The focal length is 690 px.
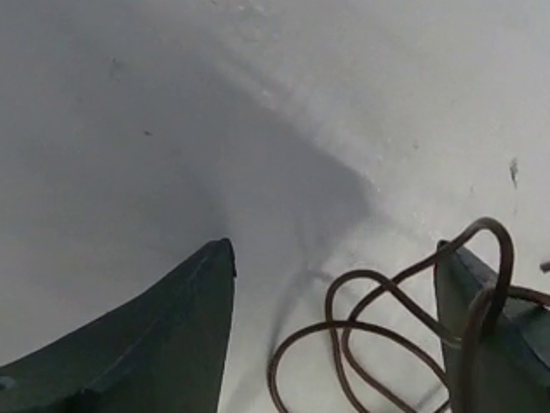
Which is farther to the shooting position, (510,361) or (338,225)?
(338,225)

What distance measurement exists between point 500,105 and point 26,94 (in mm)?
110

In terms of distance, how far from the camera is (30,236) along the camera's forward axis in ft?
0.460

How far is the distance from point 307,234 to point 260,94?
1.37 inches

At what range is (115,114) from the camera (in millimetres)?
139

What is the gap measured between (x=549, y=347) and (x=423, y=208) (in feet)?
0.282

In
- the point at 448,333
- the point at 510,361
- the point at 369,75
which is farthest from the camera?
the point at 369,75

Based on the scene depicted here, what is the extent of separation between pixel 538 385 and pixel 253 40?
95mm

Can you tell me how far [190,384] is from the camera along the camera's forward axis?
11.1 centimetres

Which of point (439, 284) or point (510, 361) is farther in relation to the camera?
point (439, 284)

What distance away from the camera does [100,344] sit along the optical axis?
0.092 m

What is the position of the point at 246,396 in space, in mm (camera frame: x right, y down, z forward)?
(-7, 45, 167)

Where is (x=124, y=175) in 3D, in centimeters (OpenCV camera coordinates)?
(-3.0, -0.7, 14.3)

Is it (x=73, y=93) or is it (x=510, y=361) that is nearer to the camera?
(x=510, y=361)

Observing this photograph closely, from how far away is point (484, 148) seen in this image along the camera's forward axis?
0.170 metres

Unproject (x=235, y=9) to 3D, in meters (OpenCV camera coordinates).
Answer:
(-0.008, -0.041, 0.140)

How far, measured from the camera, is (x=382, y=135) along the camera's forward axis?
0.159m

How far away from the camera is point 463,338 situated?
11.7cm

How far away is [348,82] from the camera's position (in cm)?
15.3

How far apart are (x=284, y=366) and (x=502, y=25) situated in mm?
99

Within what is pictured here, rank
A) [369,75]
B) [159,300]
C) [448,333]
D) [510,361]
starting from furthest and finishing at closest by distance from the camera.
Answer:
[369,75]
[448,333]
[159,300]
[510,361]

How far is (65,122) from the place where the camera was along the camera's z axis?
136 mm

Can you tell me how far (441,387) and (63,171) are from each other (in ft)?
0.376
